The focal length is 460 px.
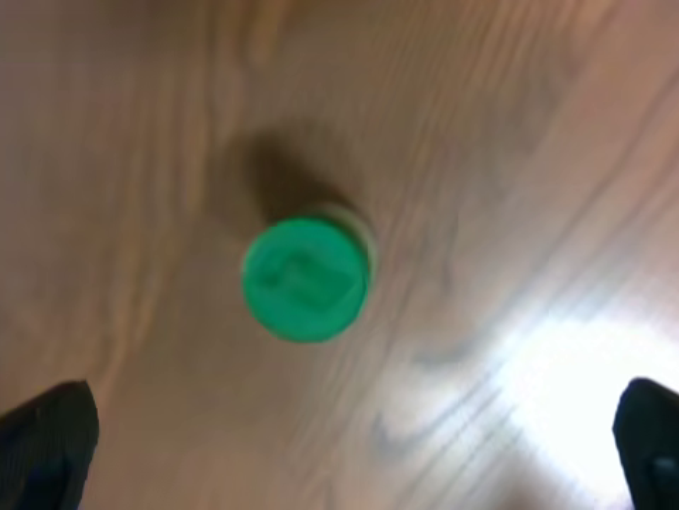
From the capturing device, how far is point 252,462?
1.183ft

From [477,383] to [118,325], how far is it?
0.882 feet

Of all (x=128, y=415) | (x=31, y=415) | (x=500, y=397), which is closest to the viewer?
(x=31, y=415)

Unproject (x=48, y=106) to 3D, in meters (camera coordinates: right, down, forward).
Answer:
(-0.201, -0.103, 0.326)

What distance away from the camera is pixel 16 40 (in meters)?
0.320

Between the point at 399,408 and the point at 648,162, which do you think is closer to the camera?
the point at 648,162

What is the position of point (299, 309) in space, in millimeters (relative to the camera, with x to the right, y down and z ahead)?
(-20, 28, 237)

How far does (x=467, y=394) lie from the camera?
12.78 inches

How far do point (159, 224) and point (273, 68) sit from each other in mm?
135

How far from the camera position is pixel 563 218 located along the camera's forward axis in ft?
0.957

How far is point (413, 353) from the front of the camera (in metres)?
0.324

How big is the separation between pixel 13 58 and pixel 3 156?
6.8 centimetres

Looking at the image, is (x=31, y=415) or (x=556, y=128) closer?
(x=31, y=415)

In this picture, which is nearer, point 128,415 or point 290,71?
point 290,71

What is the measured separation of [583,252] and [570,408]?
113 mm

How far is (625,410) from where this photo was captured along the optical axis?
90 millimetres

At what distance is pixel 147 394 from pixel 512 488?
0.937ft

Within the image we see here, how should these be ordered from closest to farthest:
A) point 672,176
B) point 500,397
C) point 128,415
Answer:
point 672,176, point 500,397, point 128,415

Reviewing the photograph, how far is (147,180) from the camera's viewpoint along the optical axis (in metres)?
0.326

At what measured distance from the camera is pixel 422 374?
32.6cm

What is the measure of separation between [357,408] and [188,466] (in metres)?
0.146

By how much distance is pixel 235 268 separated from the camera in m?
0.330

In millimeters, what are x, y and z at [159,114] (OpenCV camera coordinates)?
(-121, -95, 316)
